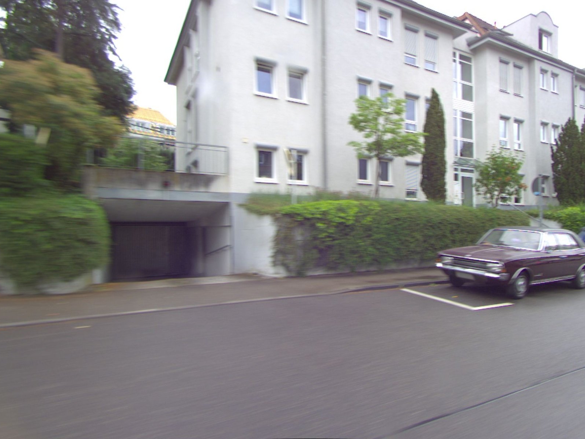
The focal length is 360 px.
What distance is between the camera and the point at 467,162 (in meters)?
16.6

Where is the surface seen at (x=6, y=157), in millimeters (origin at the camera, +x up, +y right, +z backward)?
(1040, -5022, -6666)

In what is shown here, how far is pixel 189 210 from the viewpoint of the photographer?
13305 millimetres

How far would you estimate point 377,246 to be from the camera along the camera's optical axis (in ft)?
32.4

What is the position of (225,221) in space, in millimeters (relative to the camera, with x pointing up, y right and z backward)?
(-57, -2186, -12029)

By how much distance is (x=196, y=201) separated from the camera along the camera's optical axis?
11.8 m

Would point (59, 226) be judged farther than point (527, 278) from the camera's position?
No

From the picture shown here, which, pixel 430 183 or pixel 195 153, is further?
pixel 195 153

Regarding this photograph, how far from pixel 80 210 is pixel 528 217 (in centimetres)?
1685

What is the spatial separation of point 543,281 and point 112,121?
11130 millimetres

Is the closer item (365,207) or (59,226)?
(59,226)

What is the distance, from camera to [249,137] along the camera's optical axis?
12.1 meters

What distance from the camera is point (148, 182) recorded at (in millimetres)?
10756

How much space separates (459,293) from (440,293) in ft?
1.58

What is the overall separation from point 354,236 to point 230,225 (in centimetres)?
429

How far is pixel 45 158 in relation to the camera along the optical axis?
830 cm

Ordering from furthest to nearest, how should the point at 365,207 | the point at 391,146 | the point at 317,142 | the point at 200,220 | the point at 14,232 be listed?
the point at 200,220 → the point at 317,142 → the point at 391,146 → the point at 365,207 → the point at 14,232

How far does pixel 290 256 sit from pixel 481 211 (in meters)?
7.16

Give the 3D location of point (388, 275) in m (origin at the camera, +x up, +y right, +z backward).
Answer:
(-1.42, 2.54, -9.32)

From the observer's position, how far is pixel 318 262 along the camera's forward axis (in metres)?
9.34

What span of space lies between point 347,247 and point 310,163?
4.61 metres

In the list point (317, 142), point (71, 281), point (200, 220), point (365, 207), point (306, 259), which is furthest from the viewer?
point (200, 220)

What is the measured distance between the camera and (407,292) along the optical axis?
24.0 feet
